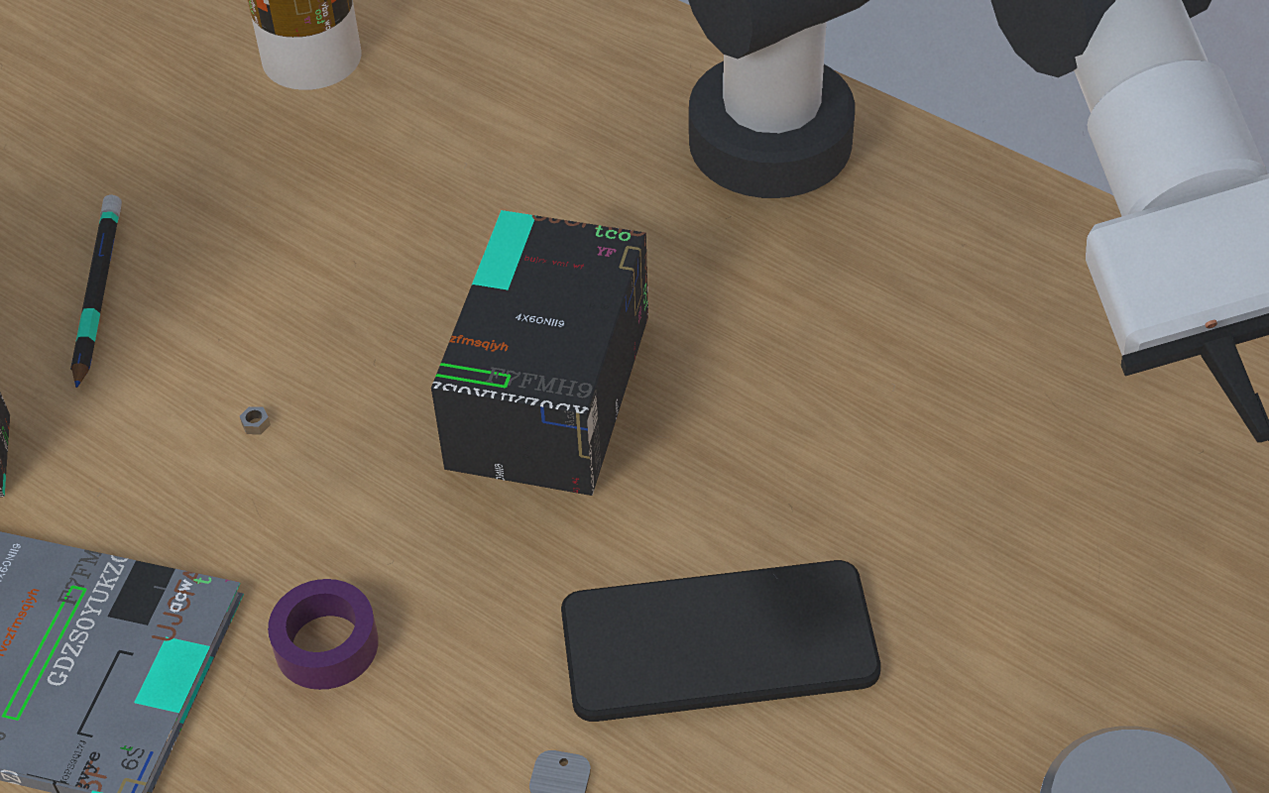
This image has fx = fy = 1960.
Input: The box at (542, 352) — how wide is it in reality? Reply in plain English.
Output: The box at (542, 352) is roughly 94 millimetres across.
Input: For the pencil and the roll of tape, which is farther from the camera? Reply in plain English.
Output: Between the pencil and the roll of tape, the object deeper in the scene is the pencil.
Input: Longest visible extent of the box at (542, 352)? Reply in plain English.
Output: Taking its longest dimension, the box at (542, 352) measures about 137 millimetres.
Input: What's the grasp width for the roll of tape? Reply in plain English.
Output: The span of the roll of tape from edge to edge is 48 millimetres.
